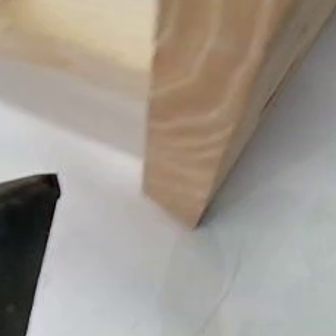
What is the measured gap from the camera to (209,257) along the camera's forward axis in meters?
0.17

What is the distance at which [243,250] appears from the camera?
0.17m

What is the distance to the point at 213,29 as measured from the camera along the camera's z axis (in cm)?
10.3

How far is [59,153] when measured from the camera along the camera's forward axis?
0.20 meters

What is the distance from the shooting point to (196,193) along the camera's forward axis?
6.16 inches

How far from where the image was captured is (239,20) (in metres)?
0.10

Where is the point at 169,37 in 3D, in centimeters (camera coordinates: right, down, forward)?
(0.0, -3.3, 11.1)

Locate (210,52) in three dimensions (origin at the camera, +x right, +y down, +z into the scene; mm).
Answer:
(11, -28, 108)

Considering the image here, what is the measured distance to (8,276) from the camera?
0.08 m

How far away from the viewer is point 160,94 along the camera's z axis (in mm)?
129

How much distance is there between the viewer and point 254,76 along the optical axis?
4.19 inches
